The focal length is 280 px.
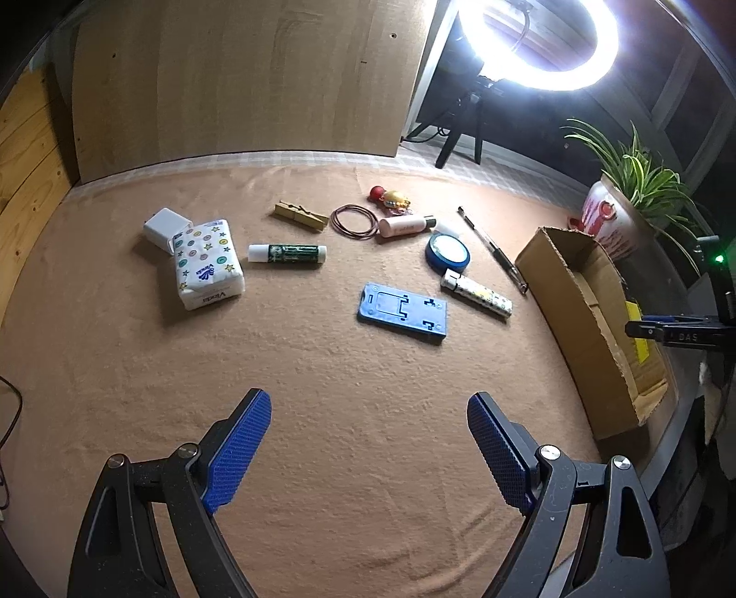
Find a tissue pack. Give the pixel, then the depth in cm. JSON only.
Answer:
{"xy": [207, 264], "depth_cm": 20.9}

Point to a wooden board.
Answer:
(243, 77)

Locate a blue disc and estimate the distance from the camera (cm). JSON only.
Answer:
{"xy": [447, 252], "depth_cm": 30.8}

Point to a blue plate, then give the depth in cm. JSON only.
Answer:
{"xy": [402, 313], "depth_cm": 25.5}

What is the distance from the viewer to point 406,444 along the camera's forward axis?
19.9 centimetres

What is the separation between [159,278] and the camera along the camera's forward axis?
222 mm

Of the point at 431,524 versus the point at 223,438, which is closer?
the point at 223,438

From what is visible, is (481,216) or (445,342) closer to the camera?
(445,342)

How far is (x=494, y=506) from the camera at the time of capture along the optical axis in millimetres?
180

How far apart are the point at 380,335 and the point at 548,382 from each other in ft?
0.637

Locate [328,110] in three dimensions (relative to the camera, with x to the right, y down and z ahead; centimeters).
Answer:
(-6.0, -31.3, 35.7)

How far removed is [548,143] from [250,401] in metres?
0.935

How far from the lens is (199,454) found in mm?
66

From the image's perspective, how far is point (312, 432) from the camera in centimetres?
19.0

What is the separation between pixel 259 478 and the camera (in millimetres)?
162

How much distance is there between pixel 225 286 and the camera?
0.703ft

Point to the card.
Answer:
(642, 350)

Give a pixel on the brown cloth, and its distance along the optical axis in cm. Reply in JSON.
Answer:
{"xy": [299, 391], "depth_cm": 20.4}

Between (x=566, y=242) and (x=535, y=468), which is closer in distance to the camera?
(x=535, y=468)

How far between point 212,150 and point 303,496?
1.543ft

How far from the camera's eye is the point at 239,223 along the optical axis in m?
0.279

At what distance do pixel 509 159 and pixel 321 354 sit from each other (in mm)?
740

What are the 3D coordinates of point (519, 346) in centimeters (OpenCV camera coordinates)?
(16.4, 3.7, 27.6)
